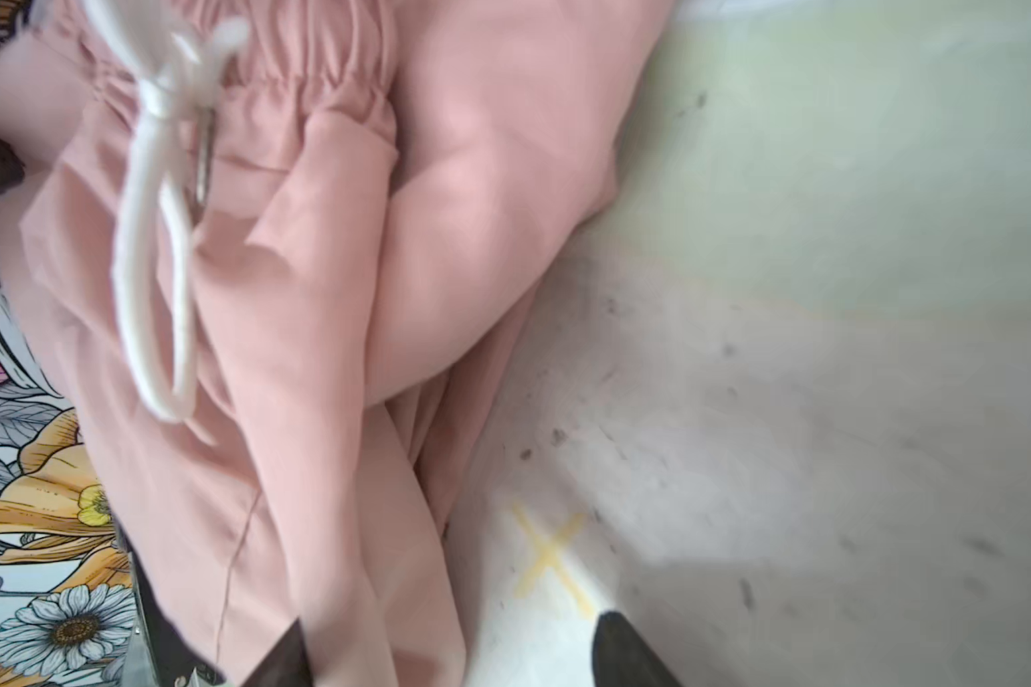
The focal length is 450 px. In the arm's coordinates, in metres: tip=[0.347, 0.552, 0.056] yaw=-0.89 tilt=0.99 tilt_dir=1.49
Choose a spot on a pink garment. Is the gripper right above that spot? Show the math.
Pink garment: pixel (370, 269)
Going straight down, the gripper lands at: (552, 598)
Gap right in the image ≈ -0.002 m
Gap up in the image ≈ 0.070 m
Image right, in the arm's axes = (cos(yaw), sin(yaw)) = (cos(-0.89), sin(-0.89)) = (0.629, -0.777)
Image up, in the arm's axes = (-sin(yaw), cos(yaw)) = (0.777, 0.629)
Move = gap right · image right + gap up · image up = -0.002 · (0.629, -0.777) + 0.070 · (0.777, 0.629) = (0.053, 0.046) m
Target = tip + move = (0.347, 0.552) + (0.053, 0.046) = (0.400, 0.598) m
Distance to move = √(0.053² + 0.046²) = 0.070 m
Lined up (within 0.02 m)? 0.070 ≥ 0.02, so no
